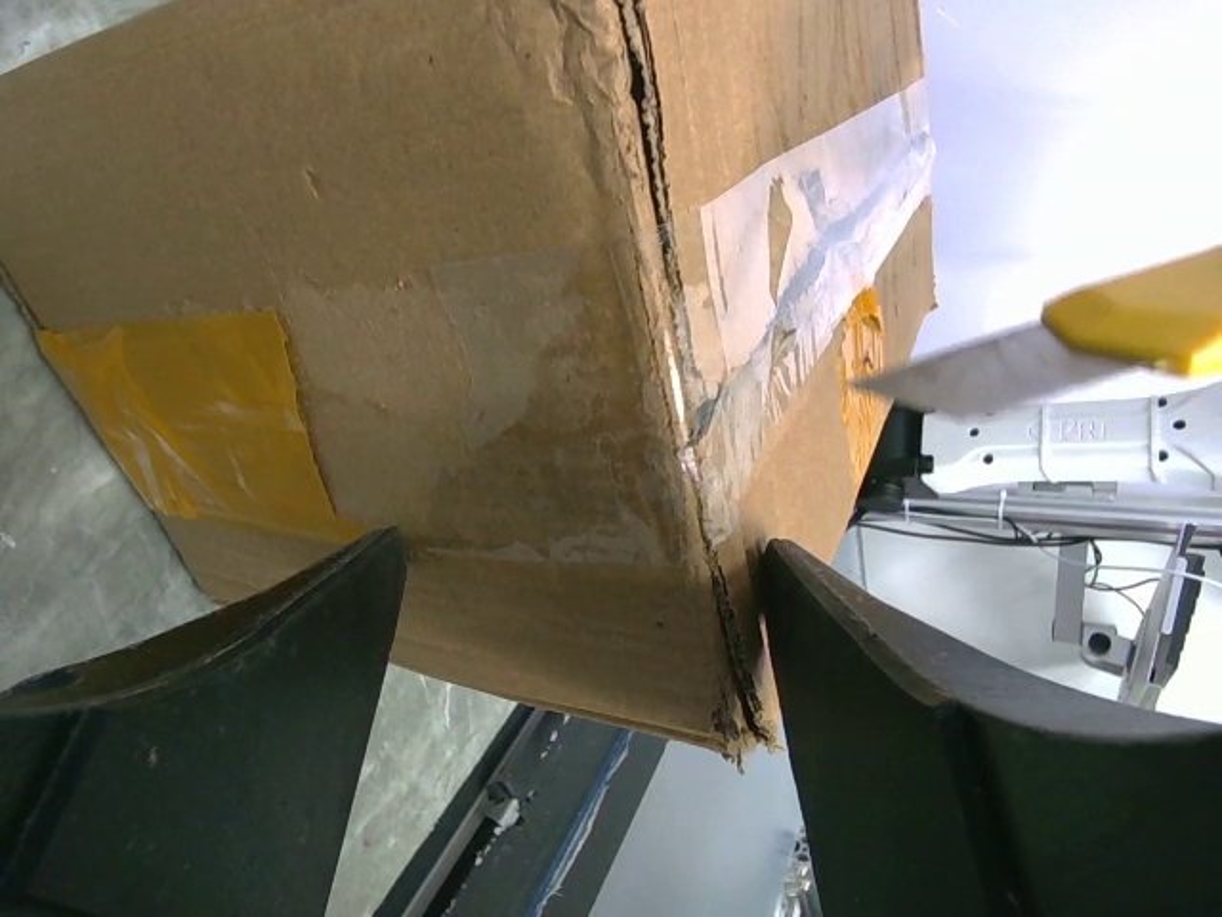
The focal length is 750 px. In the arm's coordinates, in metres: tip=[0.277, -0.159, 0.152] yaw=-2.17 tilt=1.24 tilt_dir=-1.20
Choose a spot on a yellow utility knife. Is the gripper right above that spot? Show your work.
Yellow utility knife: pixel (1156, 316)
Going straight down, the gripper lands at: (578, 552)
Offset right in the image ≈ -0.003 m
Offset up in the image ≈ 0.037 m
Image right, in the arm's axes = (cos(yaw), sin(yaw)) = (cos(-2.17), sin(-2.17)) = (-0.564, -0.826)
Image up, in the arm's axes = (-sin(yaw), cos(yaw)) = (0.826, -0.564)
Move = offset right * image right + offset up * image up = -0.003 * (-0.564, -0.826) + 0.037 * (0.826, -0.564) = (0.032, -0.018) m
New position = tip + move = (0.277, -0.159) + (0.032, -0.018) = (0.309, -0.177) m
Length of the move = sqrt(0.032^2 + (-0.018)^2) = 0.037 m
Lined up (within 0.02 m)? 0.037 >= 0.02, so no
